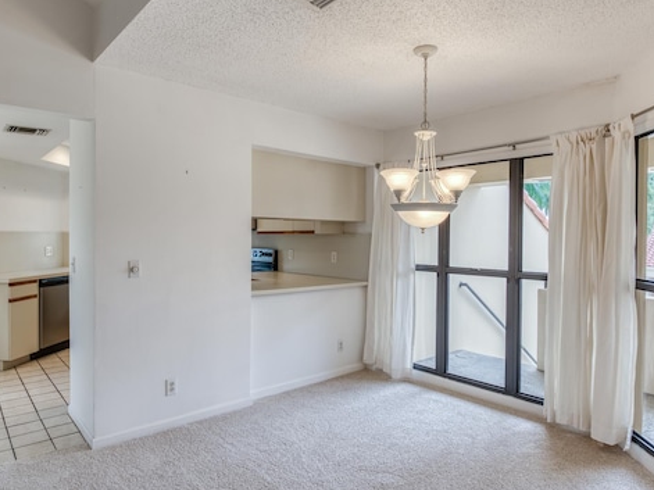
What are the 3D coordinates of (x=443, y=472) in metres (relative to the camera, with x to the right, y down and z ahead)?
(0.69, 1.35, 2.63)

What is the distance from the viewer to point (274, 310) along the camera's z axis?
4036 mm

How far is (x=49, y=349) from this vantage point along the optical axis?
214 inches

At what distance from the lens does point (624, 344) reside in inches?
112

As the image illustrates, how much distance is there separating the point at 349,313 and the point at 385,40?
284cm

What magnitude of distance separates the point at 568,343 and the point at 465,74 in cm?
204

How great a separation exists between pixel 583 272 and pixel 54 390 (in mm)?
4560

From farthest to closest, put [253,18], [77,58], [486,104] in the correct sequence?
[486,104]
[77,58]
[253,18]

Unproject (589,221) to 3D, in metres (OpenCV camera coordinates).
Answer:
(1.81, -0.16, 3.03)

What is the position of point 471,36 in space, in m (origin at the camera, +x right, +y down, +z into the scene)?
(0.81, -1.16, 2.48)

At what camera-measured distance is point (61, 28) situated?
2.82m

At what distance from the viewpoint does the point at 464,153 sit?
158 inches

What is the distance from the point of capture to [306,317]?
4290 millimetres

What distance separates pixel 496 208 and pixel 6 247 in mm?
5548

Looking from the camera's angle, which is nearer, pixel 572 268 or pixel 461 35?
pixel 461 35

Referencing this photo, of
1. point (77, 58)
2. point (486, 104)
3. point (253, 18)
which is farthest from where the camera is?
point (486, 104)

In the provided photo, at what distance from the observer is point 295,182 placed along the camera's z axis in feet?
14.4

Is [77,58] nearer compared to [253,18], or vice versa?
[253,18]

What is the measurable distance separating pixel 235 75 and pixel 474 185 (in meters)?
2.33

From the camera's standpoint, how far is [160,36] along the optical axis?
8.33 ft

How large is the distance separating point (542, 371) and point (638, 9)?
9.48 ft

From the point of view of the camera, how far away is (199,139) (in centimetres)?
343
